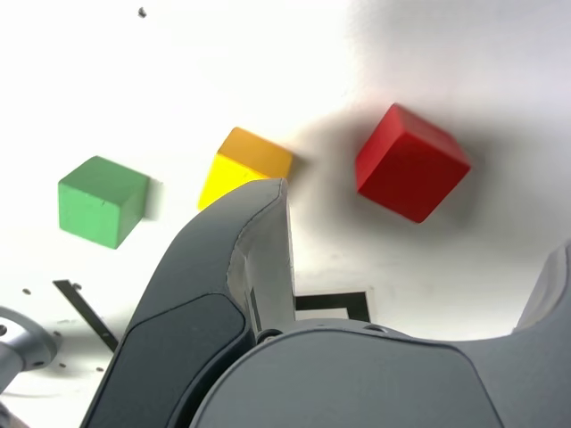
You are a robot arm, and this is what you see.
> Who's farther from the camera here, the green cube at pixel column 101, row 199 or the surface at column 115, row 322?
The surface at column 115, row 322.
> For this image, is the surface at column 310, row 94 less than 40 cm away from the camera?
Yes.
> distance camera the red cube at pixel column 410, row 161
16.8 cm.
> distance from camera to the yellow cube at pixel column 245, row 165?
18.4 cm.
> Estimate the camera's range to the surface at column 422, row 64.
17.9 cm.
